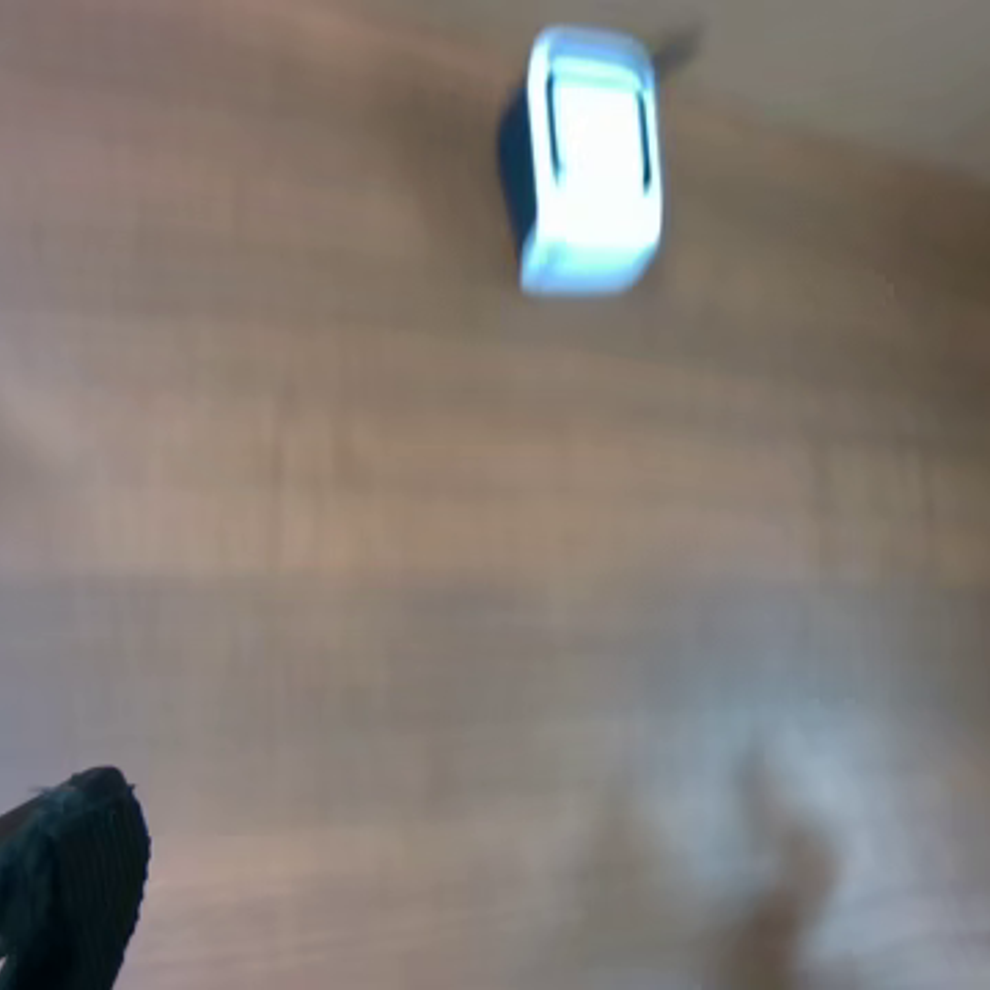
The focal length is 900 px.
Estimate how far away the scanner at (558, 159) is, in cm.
55.6
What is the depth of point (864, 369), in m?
0.690
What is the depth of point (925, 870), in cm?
58.4
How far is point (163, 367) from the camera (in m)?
0.460
